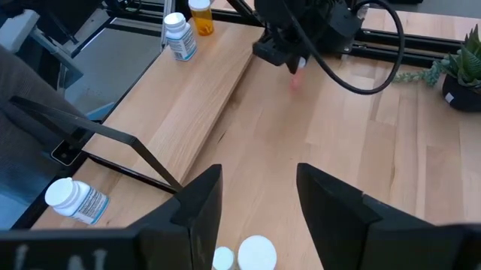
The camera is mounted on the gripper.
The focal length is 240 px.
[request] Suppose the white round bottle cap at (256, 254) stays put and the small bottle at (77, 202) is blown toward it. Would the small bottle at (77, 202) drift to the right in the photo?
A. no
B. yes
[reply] B
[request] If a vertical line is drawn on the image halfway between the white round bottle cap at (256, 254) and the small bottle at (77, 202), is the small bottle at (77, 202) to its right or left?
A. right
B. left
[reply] B
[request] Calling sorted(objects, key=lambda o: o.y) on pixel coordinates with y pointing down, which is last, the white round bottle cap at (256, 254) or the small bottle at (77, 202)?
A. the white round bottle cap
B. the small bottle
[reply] A
